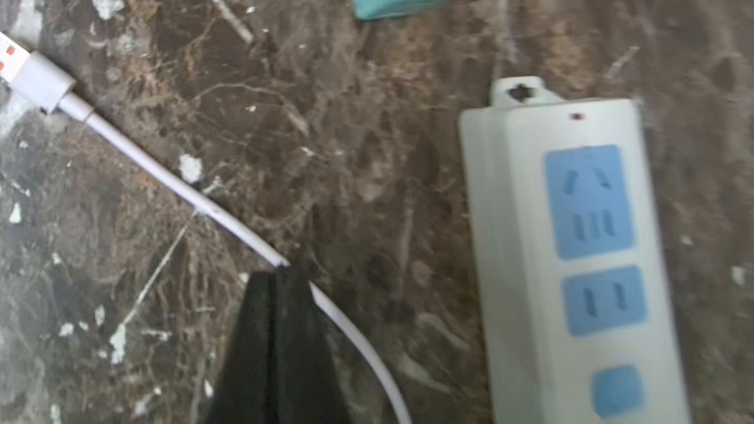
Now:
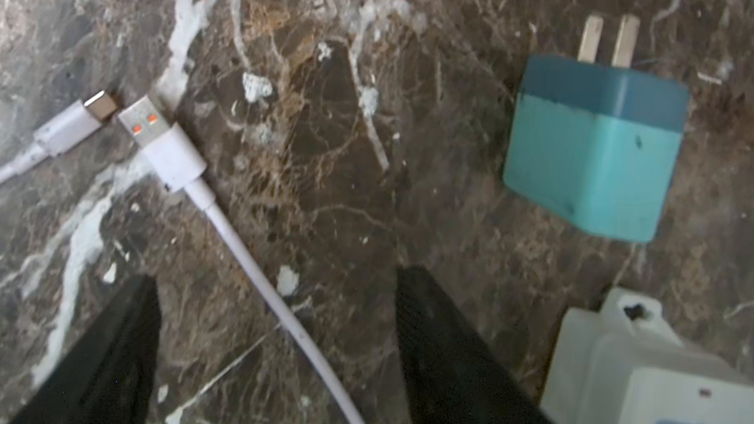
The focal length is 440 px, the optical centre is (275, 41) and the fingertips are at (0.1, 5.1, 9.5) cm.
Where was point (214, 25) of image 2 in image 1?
out of view
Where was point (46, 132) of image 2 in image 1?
out of view
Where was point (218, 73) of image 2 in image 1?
[68, 3]
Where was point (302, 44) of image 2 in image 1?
out of view
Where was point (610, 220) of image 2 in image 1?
out of view
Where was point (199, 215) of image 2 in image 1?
[87, 132]
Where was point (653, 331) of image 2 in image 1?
[540, 101]
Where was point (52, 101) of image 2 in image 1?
out of view
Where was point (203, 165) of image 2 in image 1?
[72, 80]
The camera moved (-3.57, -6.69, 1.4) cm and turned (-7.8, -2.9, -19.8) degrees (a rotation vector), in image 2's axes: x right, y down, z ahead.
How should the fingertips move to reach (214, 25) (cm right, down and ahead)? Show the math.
Match in image 1: out of view, so can't triangulate
Estimated depth ≈ 14.3 cm
Right of the camera = (x - centre x) × depth / focal length = (214 - 275) × 14.3 / 440 = -2.0 cm
Down from the camera = (y - centre y) × depth / focal length = (25 - 41) × 14.3 / 440 = -0.5 cm
From the fingertips = (right, down, depth) - fingertips = (-2.0, -0.5, 14.3) - (0.1, 5.1, 9.5) = (-2.1, -5.6, 4.8) cm
Between the fingers? no
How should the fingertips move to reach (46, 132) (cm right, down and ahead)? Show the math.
Match in image 1: out of view, so can't triangulate
Estimated depth ≈ 12.8 cm
Right of the camera ≈ -6.7 cm
Down from the camera ≈ 2.5 cm
From the fingertips = (right, down, depth) - fingertips = (-6.7, 2.5, 12.8) - (0.1, 5.1, 9.5) = (-6.8, -2.6, 3.3) cm
Between the fingers? no
